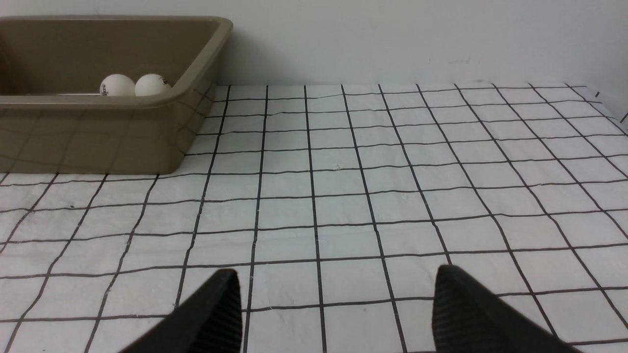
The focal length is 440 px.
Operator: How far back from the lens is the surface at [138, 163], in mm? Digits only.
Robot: 411
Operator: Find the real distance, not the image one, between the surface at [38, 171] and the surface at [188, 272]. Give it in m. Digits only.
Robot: 0.214
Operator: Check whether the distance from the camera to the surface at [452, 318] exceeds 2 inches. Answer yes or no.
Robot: yes
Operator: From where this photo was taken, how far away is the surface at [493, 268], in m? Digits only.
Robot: 0.325
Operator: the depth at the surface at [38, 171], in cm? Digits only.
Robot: 42.3
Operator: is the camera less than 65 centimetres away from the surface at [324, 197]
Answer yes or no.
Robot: yes
